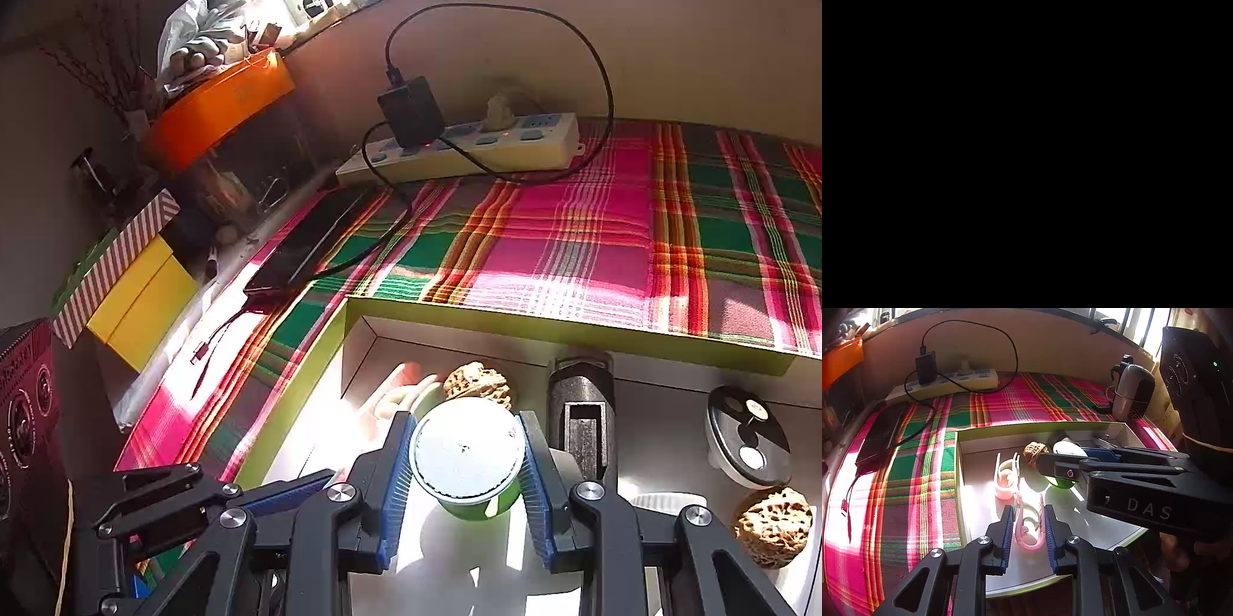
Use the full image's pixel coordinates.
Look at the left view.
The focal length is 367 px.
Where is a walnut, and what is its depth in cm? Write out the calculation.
Pixel: (479, 384)
Endpoints: (446, 378), (509, 387)
Size in pixels = sqrt((509 - 446)^2 + (387 - 378)^2) = 64 px
Physical size: about 2.5 cm
Depth = focal length * physical size / size in pixels = 367 * 2.5 / 64 = 14.3 cm
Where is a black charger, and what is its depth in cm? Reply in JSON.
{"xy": [410, 111], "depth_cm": 30.3}
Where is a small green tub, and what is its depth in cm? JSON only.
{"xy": [469, 468], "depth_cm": 9.8}
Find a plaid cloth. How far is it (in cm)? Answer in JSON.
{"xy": [583, 242], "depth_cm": 21.1}
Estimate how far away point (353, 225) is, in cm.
32.2
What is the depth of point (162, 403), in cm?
25.9
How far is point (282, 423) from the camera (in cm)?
15.4
